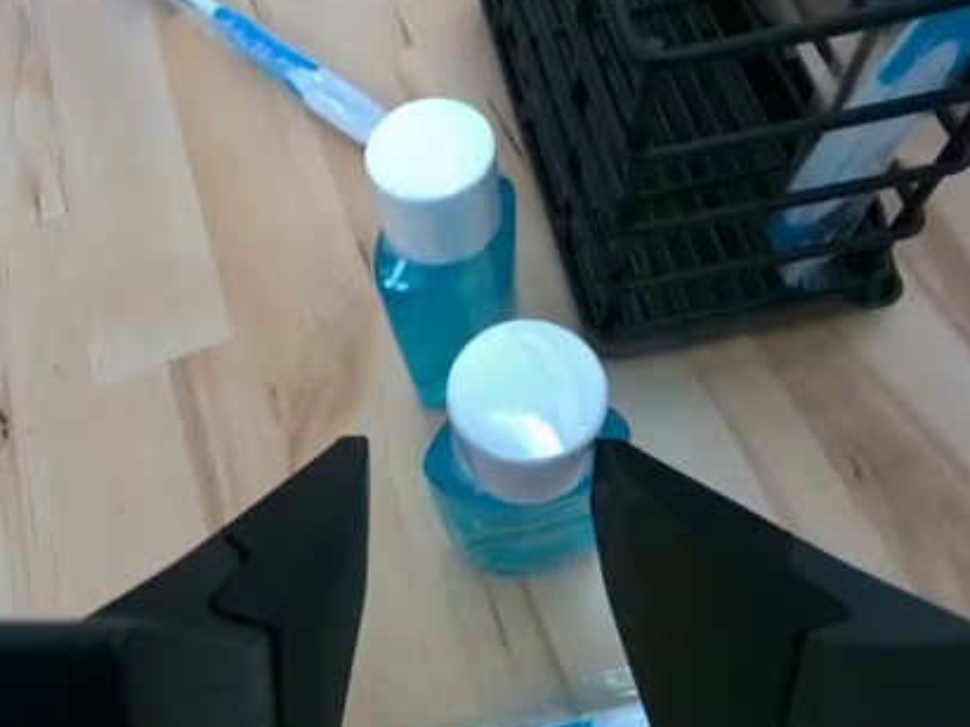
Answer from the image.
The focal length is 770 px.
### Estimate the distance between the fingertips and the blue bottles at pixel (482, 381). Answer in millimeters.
Roughly 12 mm.

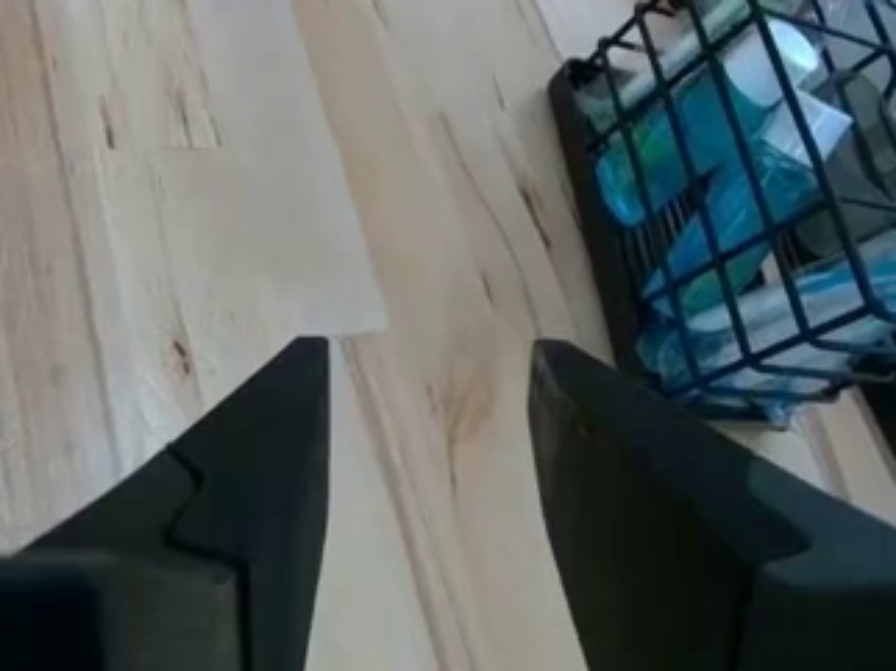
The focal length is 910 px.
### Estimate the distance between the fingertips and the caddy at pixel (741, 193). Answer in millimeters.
Roughly 240 mm.

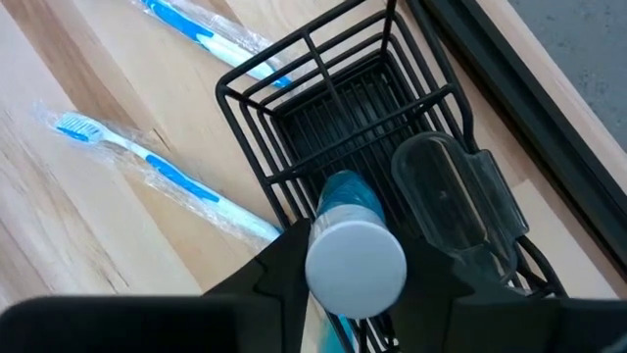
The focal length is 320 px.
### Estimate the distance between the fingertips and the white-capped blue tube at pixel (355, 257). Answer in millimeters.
Roughly 39 mm.

